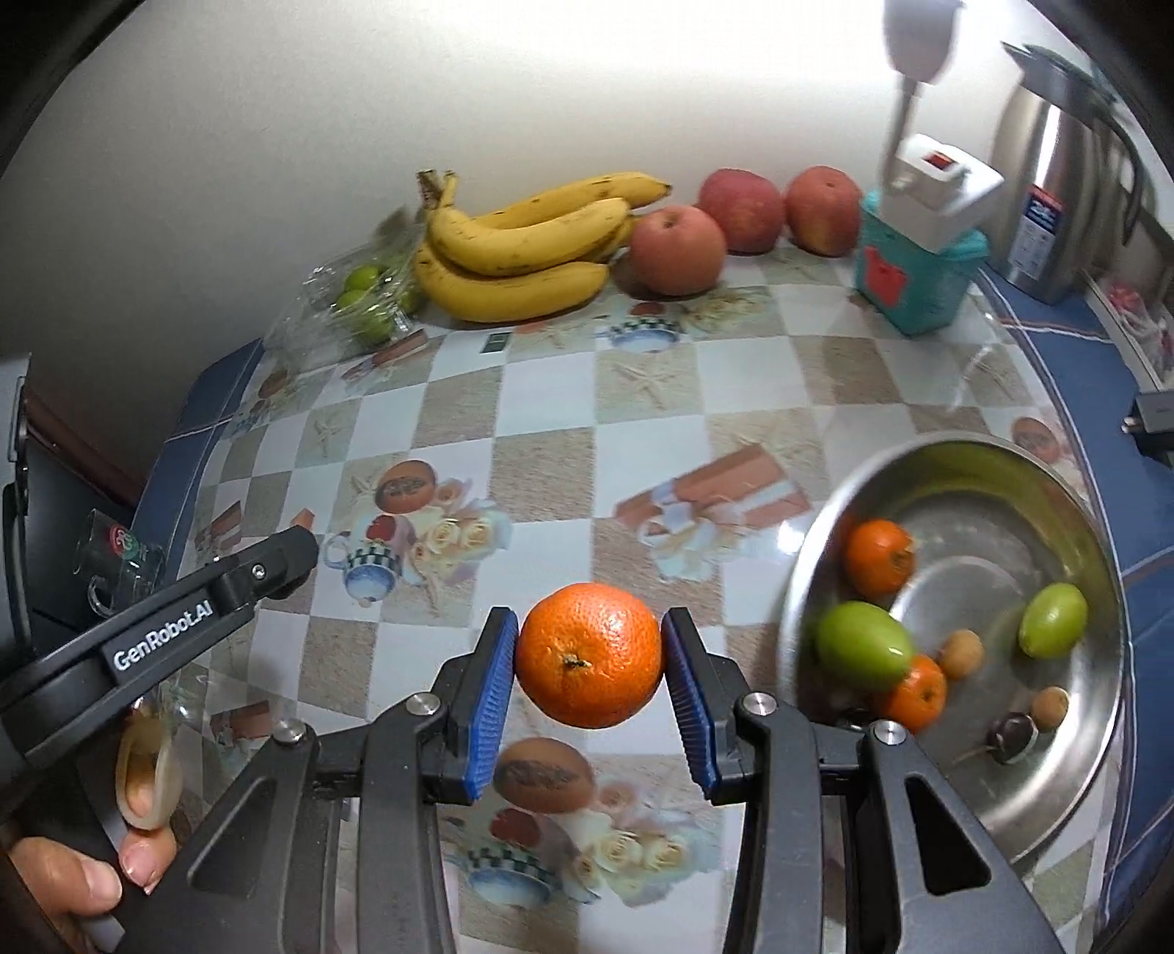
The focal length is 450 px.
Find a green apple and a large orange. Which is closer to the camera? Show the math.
Green apple: at (862, 643), depth ≈ 14.5 cm
Large orange: at (588, 667), depth ≈ 10.1 cm
Depths: 10.1 < 14.5
Closer to the camera: large orange
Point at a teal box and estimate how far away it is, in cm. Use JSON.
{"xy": [915, 286], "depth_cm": 21.1}
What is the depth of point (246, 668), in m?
0.26
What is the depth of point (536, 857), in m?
0.17
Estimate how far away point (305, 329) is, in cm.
34.9
